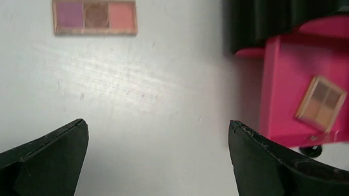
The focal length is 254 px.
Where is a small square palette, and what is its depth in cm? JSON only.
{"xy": [321, 104], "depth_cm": 36.4}
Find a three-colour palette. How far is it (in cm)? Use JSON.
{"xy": [95, 16], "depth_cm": 32.6}
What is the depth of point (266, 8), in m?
0.302
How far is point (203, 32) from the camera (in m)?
0.383
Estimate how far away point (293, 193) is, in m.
0.072
